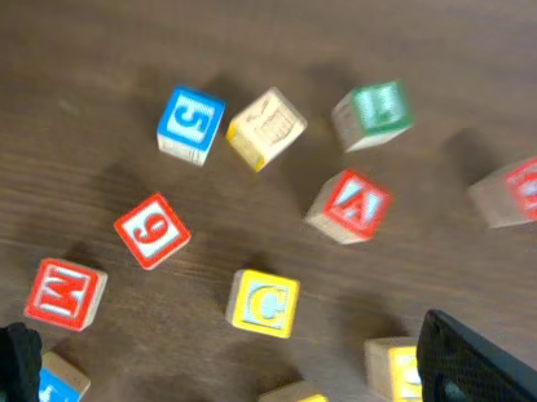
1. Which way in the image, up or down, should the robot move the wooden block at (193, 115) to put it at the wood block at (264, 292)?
down
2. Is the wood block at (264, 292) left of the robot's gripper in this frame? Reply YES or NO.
NO
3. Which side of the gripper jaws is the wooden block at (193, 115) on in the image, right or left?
left
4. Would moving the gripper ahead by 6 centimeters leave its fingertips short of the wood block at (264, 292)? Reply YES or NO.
YES
